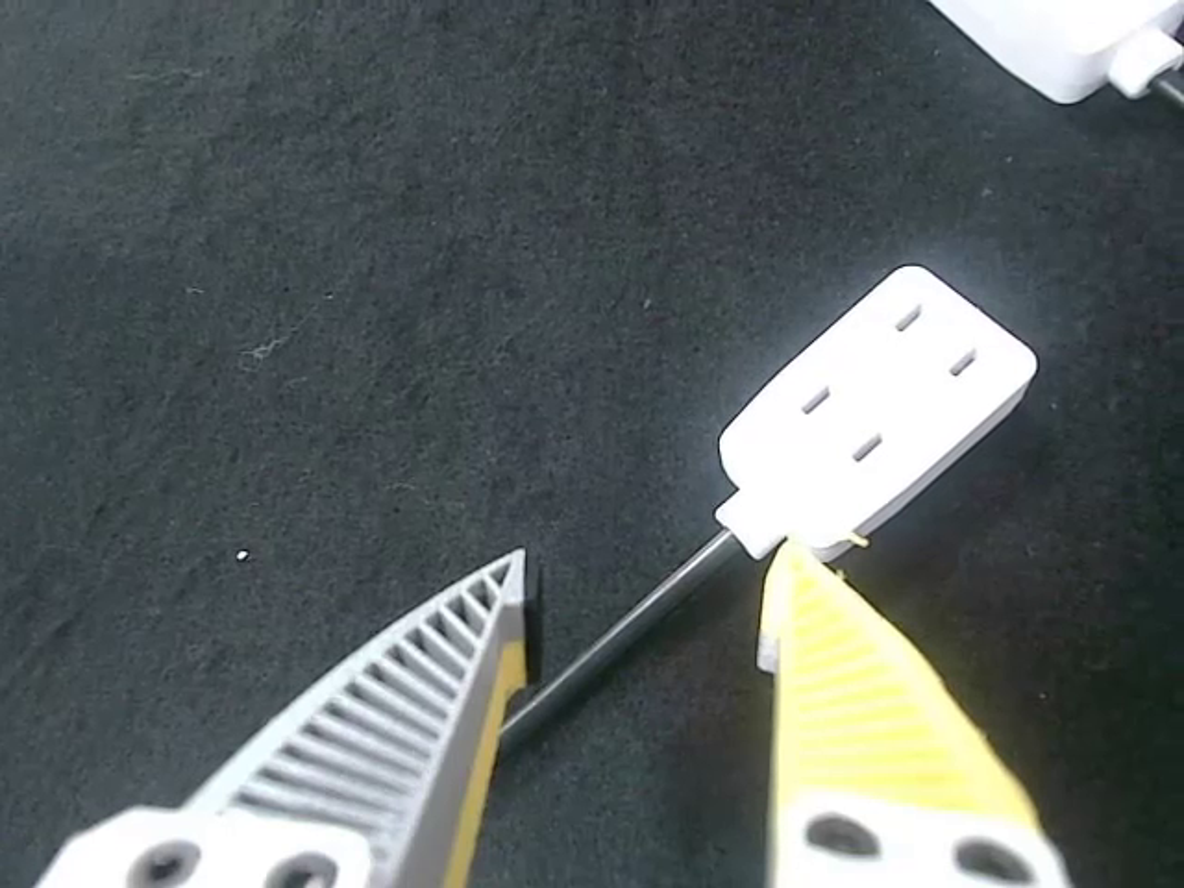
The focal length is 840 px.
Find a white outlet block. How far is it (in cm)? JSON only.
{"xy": [914, 374], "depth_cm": 14.2}
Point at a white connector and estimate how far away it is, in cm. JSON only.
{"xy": [1062, 47], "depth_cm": 16.3}
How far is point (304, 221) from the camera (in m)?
0.212
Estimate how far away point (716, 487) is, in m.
0.165
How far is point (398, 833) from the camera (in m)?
0.080
